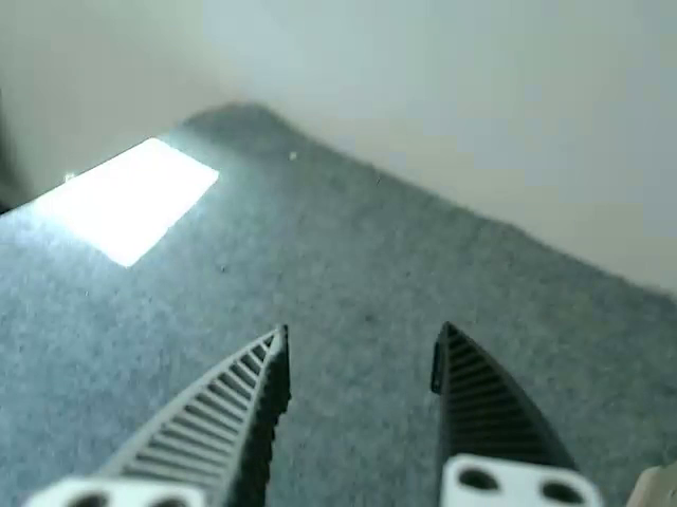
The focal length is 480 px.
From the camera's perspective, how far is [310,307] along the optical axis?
1.024 feet

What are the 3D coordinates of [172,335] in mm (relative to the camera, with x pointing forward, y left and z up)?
(286, 94, -51)

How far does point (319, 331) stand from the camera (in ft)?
1.000

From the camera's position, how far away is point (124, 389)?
0.267 meters

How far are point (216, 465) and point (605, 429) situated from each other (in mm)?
308

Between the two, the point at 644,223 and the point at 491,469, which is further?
the point at 644,223

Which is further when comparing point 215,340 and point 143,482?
point 215,340

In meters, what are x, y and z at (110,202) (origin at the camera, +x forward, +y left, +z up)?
(0.329, 0.150, 0.033)

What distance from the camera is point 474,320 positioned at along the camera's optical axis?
330mm

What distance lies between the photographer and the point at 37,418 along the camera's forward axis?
0.820 ft

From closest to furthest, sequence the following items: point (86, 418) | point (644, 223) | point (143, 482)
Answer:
point (143, 482) < point (86, 418) < point (644, 223)

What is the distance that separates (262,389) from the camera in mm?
101

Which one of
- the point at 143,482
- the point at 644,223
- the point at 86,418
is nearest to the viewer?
the point at 143,482

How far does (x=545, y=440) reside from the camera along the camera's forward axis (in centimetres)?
8.8

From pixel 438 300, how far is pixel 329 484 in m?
0.139

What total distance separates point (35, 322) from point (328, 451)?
0.595 ft

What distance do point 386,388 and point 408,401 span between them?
1.5 cm

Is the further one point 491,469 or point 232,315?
point 232,315

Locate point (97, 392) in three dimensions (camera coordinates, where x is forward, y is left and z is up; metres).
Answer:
(0.263, 0.127, -0.077)

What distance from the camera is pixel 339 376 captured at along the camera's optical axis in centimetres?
29.2

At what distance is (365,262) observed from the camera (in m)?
0.338

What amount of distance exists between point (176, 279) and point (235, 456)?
238mm

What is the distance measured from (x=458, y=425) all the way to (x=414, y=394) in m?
0.211
